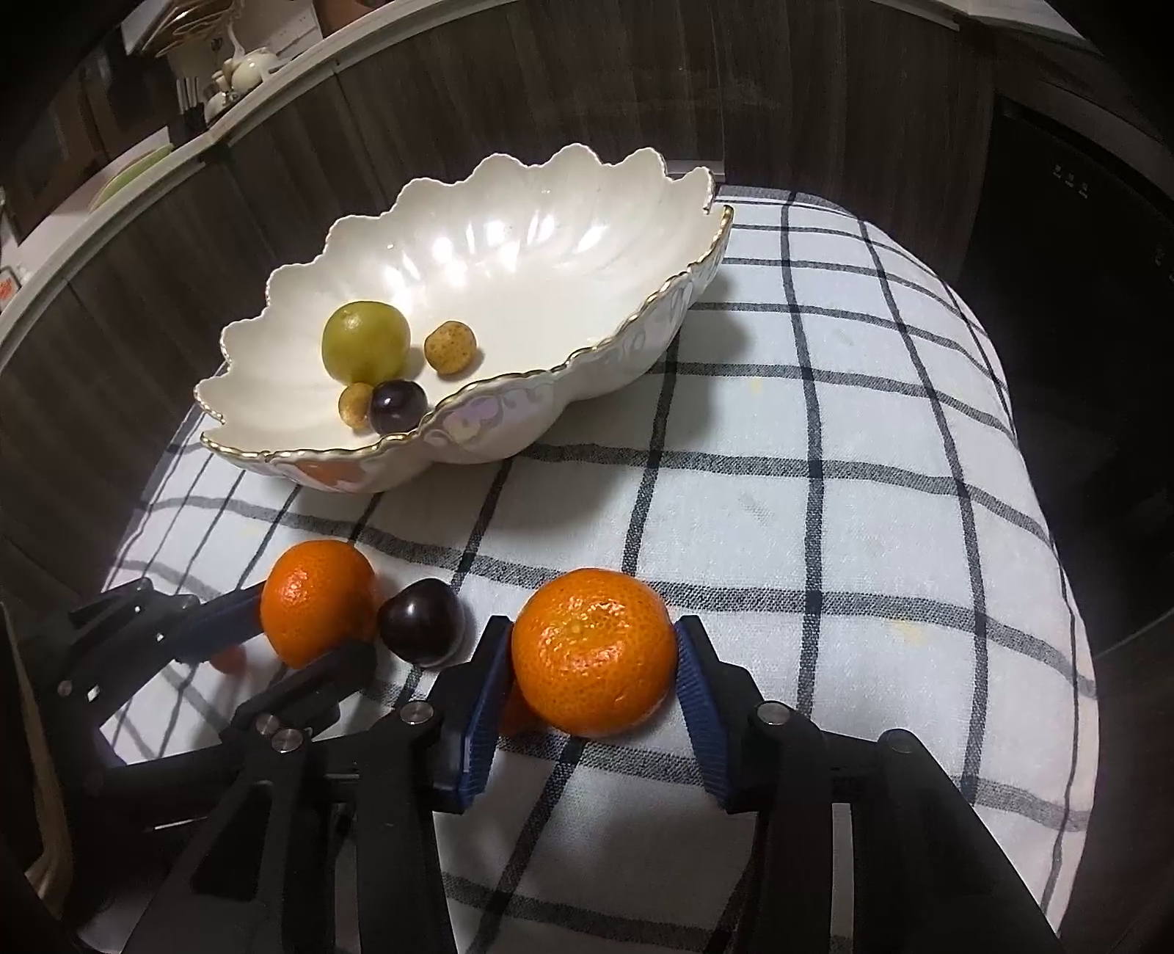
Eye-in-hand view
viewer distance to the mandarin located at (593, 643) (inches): 3.9
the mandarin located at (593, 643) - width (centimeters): 3.9
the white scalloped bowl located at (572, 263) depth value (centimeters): 24.7
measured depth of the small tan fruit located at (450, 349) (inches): 7.6
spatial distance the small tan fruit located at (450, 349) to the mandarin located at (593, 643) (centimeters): 15.4
